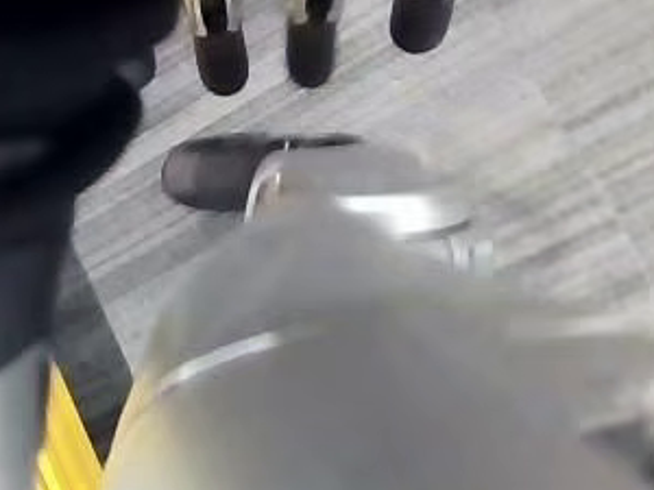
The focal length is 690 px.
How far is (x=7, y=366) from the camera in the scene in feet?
0.240

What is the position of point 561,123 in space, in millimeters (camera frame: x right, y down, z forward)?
(196, -106, 626)

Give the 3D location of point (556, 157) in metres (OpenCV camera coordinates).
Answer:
(0.193, -0.077, 0.631)

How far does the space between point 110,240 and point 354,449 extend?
57.2 cm

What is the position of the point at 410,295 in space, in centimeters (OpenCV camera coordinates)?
(2.2, 1.3, 19.4)

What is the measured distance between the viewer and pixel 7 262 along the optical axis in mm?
64

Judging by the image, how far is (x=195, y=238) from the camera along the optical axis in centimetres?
65.4

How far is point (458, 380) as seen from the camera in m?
0.156

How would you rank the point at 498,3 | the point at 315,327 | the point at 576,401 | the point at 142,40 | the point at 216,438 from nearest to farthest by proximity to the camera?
the point at 142,40, the point at 216,438, the point at 315,327, the point at 576,401, the point at 498,3

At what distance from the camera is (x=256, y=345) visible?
0.560 feet

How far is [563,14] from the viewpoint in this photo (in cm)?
61.3

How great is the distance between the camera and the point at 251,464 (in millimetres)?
138

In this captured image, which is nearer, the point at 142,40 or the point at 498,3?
the point at 142,40

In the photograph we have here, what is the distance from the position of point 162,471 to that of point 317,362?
0.041 metres

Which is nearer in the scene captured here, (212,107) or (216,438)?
(216,438)

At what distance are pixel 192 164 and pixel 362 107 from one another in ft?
0.542

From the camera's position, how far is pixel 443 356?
0.541 ft

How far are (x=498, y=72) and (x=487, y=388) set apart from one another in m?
0.516

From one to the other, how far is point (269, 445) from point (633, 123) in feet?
1.854

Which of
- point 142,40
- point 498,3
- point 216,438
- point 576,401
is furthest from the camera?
point 498,3

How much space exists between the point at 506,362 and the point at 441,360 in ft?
0.068

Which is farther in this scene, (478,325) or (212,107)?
(212,107)

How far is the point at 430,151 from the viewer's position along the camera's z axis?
25.08 inches
